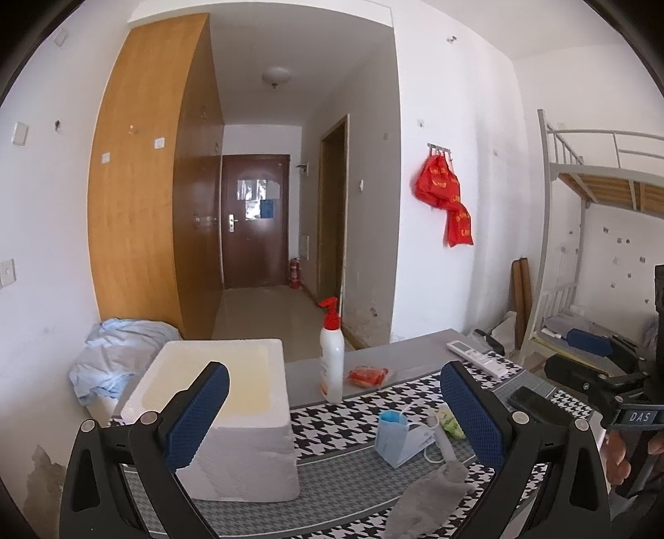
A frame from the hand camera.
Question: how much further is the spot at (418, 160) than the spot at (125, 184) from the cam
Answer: roughly 42.2 cm

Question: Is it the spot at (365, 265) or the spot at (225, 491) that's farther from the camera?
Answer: the spot at (365, 265)

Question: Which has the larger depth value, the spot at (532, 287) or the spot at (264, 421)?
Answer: the spot at (532, 287)

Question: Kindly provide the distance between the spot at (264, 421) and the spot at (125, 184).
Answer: roughly 145.0 cm

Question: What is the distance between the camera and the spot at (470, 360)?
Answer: roughly 55.7 cm

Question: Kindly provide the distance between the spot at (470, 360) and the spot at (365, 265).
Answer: roughly 138.5 cm

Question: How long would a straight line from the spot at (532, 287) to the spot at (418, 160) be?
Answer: roughly 178.7 cm

